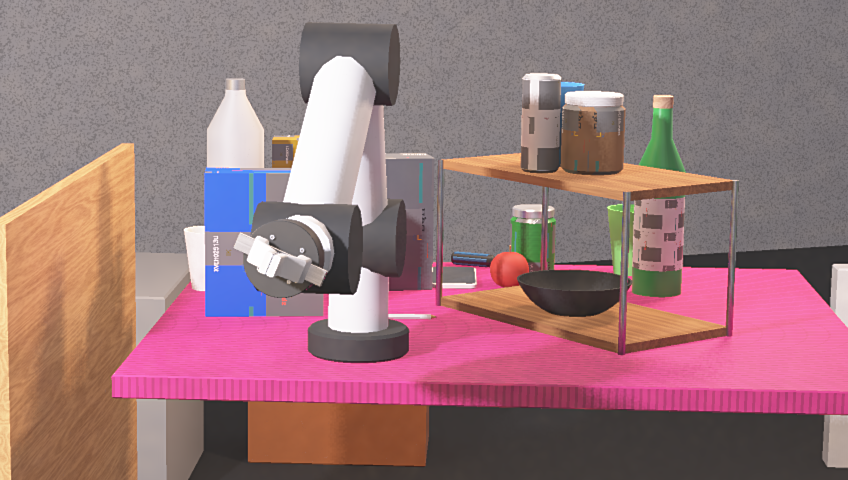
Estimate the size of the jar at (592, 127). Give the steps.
Physical size ~ 11.2 cm
Opposite edges: (591, 174), (594, 92)
Apparent size = sqrt((594 - 591)**2 + (174 - 92)**2) = 82 px
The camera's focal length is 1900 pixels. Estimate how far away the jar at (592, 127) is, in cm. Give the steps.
Distance = focal length * physical size / apparent size = 1900 * 11.2 / 82 = 259.5 cm
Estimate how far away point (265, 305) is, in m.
2.682
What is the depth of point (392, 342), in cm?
242.2
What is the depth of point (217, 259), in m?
2.666
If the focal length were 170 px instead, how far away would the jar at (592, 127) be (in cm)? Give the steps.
Distance = focal length * physical size / apparent size = 170 * 11.2 / 82 = 23.2 cm
